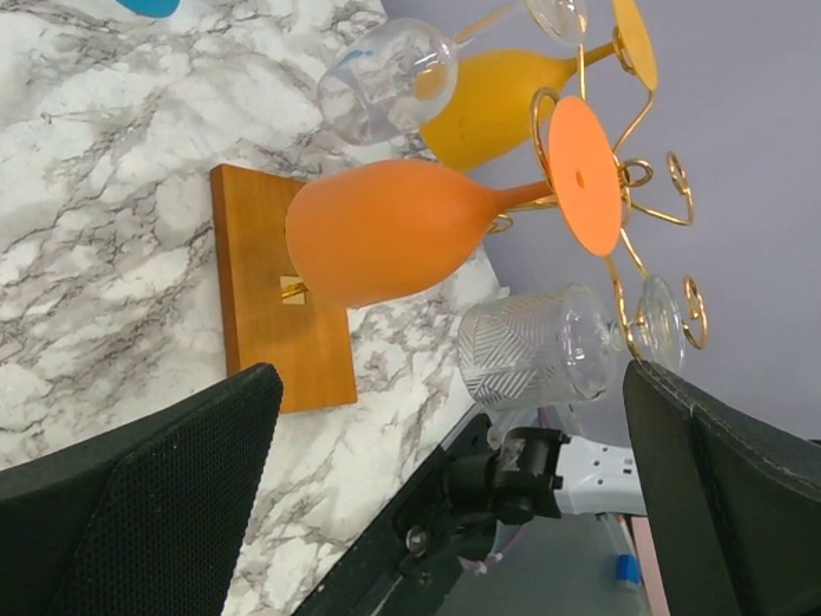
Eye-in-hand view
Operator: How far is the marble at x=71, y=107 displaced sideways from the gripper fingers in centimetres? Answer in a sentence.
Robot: That's 28.4cm to the left.
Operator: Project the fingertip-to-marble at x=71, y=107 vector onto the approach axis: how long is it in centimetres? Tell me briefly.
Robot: Around 30.1cm to go.
